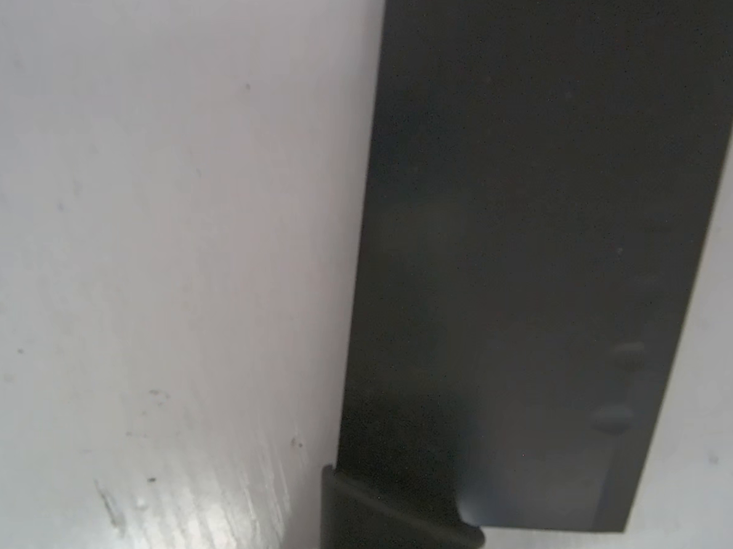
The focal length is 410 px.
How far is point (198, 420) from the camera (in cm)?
8.5
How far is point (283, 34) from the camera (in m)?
0.070
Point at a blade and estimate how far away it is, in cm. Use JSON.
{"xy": [562, 71], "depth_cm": 7.3}
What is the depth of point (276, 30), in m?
0.070
